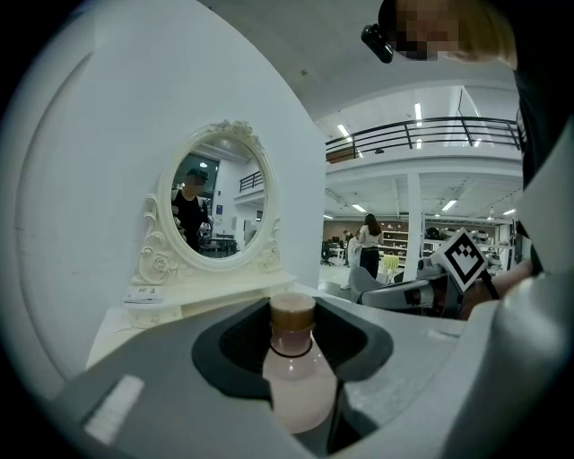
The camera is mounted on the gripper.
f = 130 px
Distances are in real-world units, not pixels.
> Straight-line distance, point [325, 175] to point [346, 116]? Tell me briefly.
Estimated: 3.80 metres.
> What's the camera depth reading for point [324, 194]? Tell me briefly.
It's roughly 1.23 metres from the lens.
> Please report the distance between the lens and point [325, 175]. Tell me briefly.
It's about 1.24 metres away.
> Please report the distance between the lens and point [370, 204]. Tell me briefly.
Estimated at 4.09 metres.
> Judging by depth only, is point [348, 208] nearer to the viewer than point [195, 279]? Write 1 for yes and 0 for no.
0
